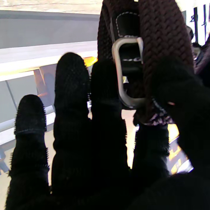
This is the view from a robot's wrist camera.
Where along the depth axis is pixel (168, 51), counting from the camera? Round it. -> Roughly 9 centimeters from the viewpoint.
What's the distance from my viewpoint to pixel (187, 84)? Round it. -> Somewhere near 7 centimeters.
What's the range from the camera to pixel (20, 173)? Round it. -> That's 9 centimeters.
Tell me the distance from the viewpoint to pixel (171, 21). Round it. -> Close to 10 centimeters.
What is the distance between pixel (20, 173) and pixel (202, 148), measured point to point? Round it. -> About 10 centimeters apart.
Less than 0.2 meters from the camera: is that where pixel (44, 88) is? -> no
